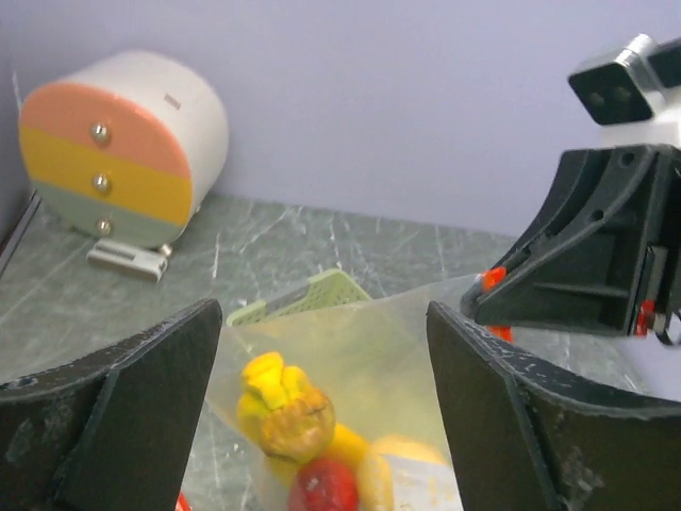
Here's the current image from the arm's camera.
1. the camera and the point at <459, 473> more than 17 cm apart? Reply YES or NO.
NO
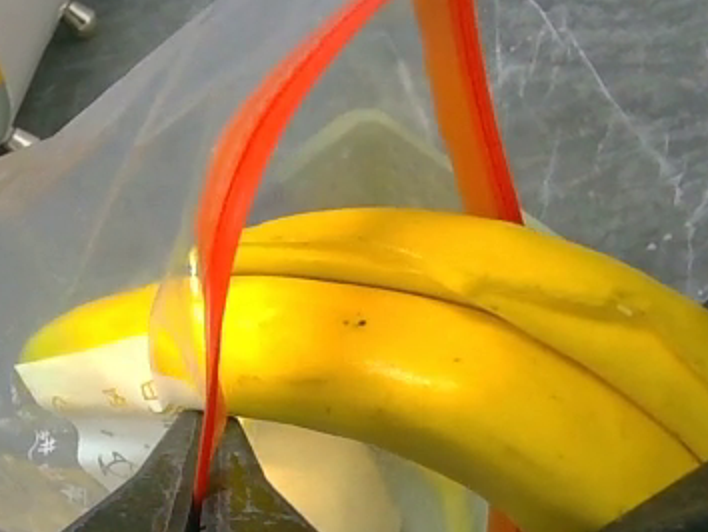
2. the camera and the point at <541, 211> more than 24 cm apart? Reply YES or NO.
YES
